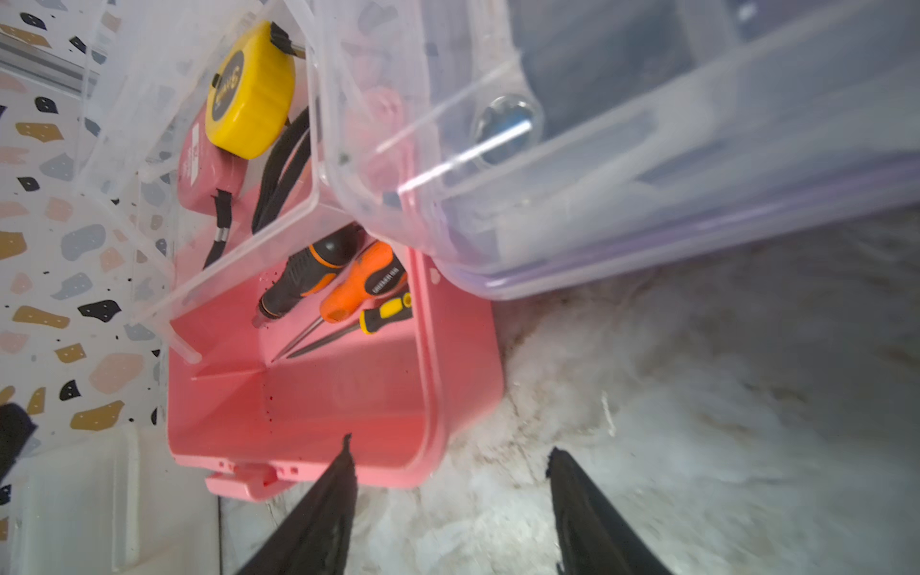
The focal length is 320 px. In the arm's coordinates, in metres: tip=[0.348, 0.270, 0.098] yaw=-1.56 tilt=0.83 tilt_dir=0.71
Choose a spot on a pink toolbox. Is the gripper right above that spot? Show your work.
Pink toolbox: at (348, 398)
Going straight down, the gripper lands at: (549, 414)
Offset right in the image ~ -0.152 m
Offset up in the image ~ -0.009 m (measured in the arm's xy plane; from this camera angle, the point appears above the landing spot)
Image right, in the arm's axes = (cos(yaw), sin(yaw)) = (cos(-1.56), sin(-1.56)) = (0.011, -1.000)
Image up, in the arm's axes = (-sin(yaw), cos(yaw)) = (1.000, 0.011)
Move = offset right * image right + offset up * image up = -0.152 * (0.011, -1.000) + (-0.009) * (1.000, 0.011) = (-0.011, 0.152) m
Goal = tip + move = (0.348, 0.270) + (-0.011, 0.152) = (0.337, 0.422) m
Distance to move = sqrt((-0.011)**2 + 0.152**2) = 0.152 m
Lined up (within 0.02 m)? 0.152 >= 0.02, so no
